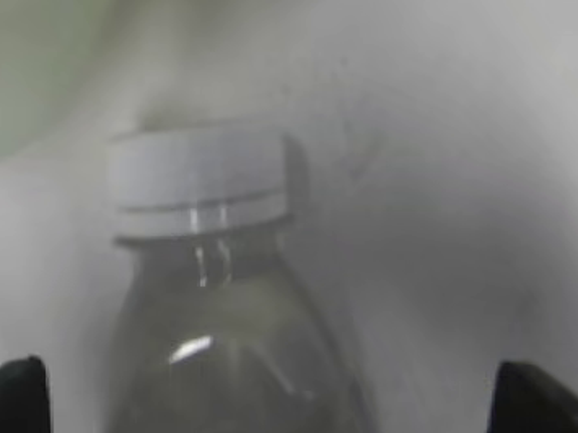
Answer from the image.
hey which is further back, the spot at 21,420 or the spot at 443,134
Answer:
the spot at 443,134
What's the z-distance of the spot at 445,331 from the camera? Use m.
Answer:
0.168 meters
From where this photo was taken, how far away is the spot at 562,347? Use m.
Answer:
0.171 meters
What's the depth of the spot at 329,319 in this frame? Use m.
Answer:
0.166 meters
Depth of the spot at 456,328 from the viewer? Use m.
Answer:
0.168 meters
